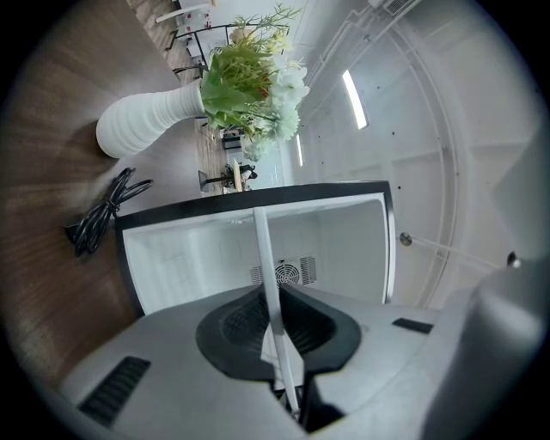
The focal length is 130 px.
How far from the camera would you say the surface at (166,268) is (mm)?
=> 208 millimeters
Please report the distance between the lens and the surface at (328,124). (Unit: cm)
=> 348.5 centimeters
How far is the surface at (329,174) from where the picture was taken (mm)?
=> 4188 millimeters
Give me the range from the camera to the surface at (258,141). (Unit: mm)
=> 196 millimeters
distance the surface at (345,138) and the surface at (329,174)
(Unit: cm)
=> 135.8 centimeters
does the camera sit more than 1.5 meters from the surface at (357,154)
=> yes
